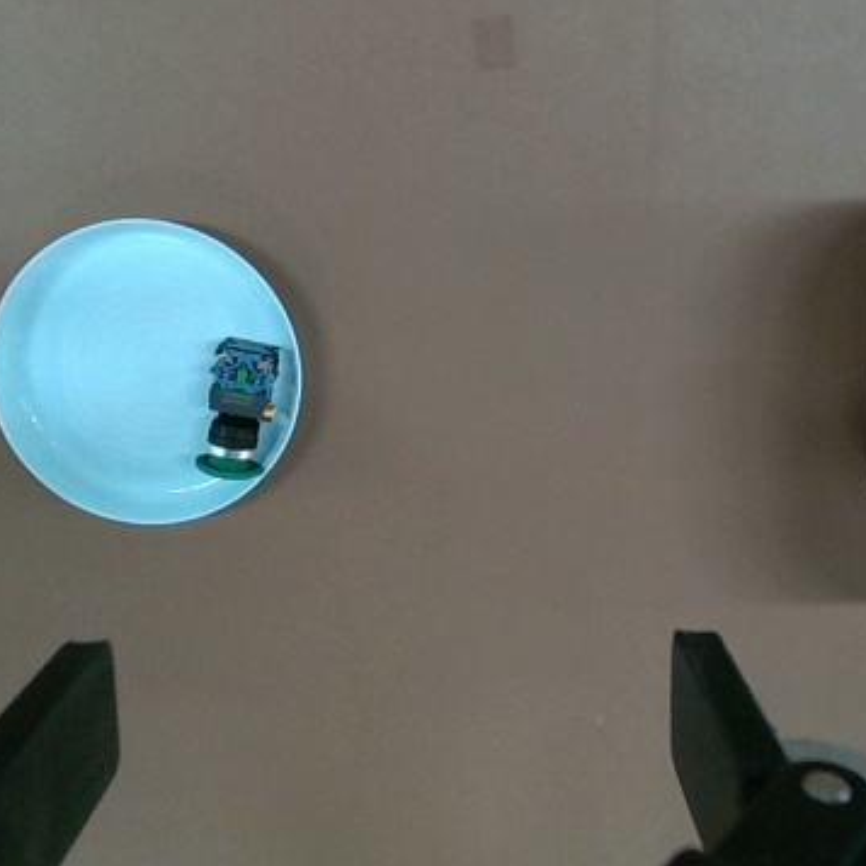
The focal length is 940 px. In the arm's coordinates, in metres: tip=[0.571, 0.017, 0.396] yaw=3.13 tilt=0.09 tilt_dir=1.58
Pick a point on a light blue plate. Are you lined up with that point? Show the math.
Light blue plate: pixel (115, 321)
Spot straight below the gripper: (440, 283)
Error right in the picture ≈ -0.196 m
Error up in the picture ≈ -0.018 m
Picture right, in the arm's axes = (cos(yaw), sin(yaw)) = (cos(3.13), sin(3.13)) = (-1.000, 0.012)
Picture up, in the arm's axes = (-sin(yaw), cos(yaw)) = (-0.012, -1.000)
Move = error right × picture right + error up × picture up = -0.196 × (-1.000, 0.012) + (-0.018) × (-0.012, -1.000) = (0.196, 0.016) m
Target = tip + move = (0.571, 0.017) + (0.196, 0.016) = (0.767, 0.033) m
Length of the move = √(0.196² + 0.016²) = 0.197 m
Lined up (within 0.02 m)? 0.197 ≥ 0.02, so no
